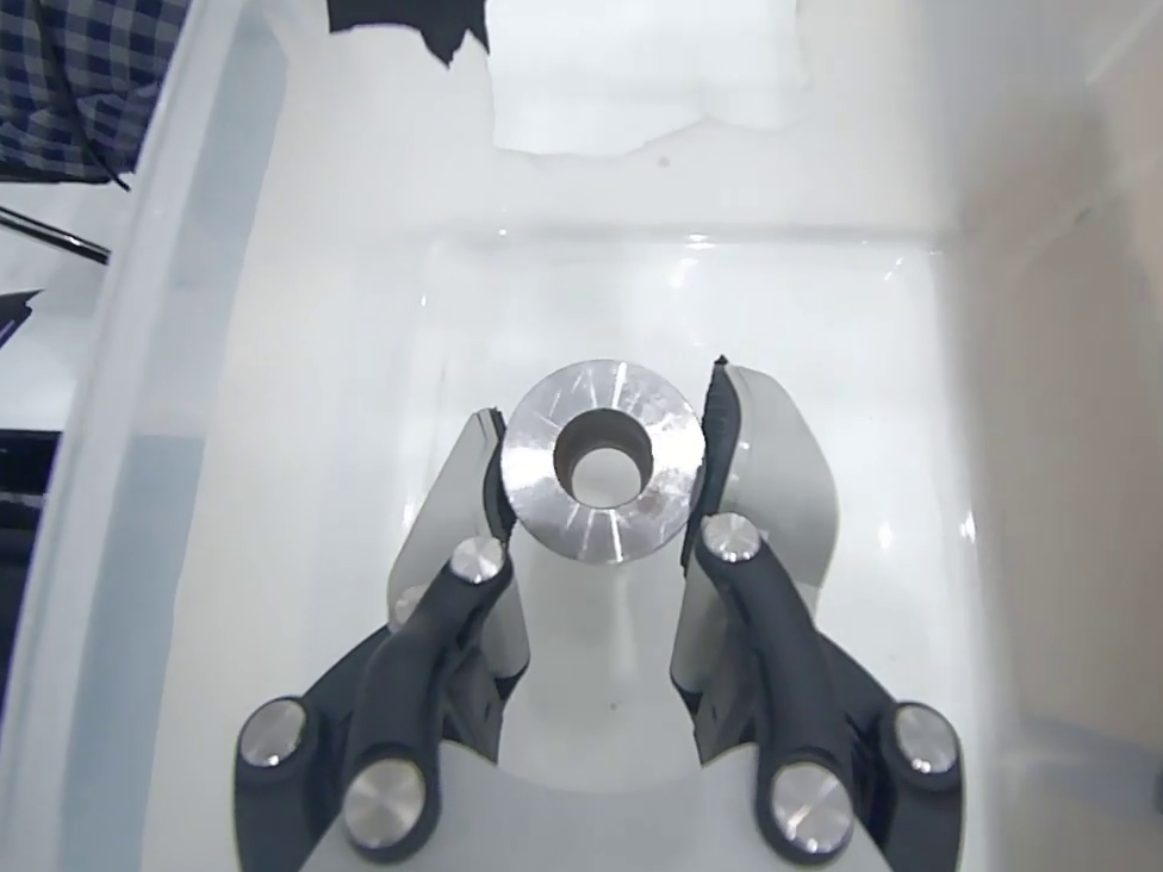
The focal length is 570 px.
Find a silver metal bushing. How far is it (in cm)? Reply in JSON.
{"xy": [588, 408], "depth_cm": 10.9}
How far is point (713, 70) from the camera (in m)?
0.130
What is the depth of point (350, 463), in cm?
17.2
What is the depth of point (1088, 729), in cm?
12.0
